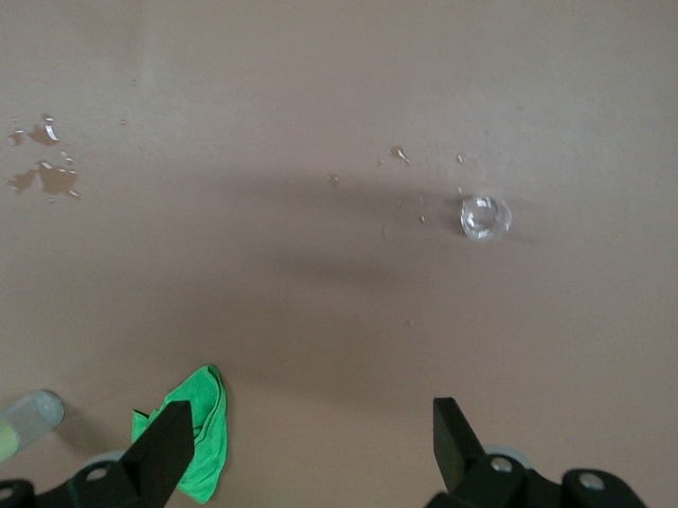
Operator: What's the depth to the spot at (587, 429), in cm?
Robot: I'd say 51.7 cm.
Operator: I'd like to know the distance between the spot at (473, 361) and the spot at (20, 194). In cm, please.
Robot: 74.0 cm
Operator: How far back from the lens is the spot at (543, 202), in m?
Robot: About 0.473 m from the camera.
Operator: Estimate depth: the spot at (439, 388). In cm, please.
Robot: Depth: 55.3 cm.
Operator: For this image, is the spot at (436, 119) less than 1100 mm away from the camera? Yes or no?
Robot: yes
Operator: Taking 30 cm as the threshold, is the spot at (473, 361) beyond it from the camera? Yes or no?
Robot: yes
